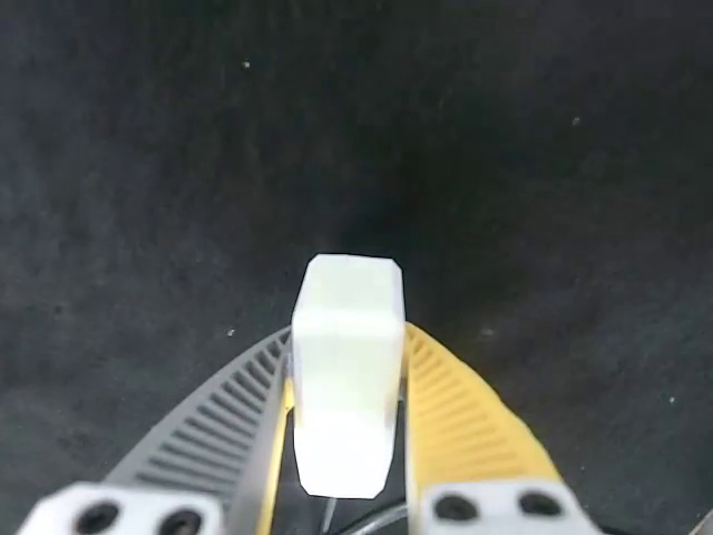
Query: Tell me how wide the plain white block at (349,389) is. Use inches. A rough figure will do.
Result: Roughly 1 in
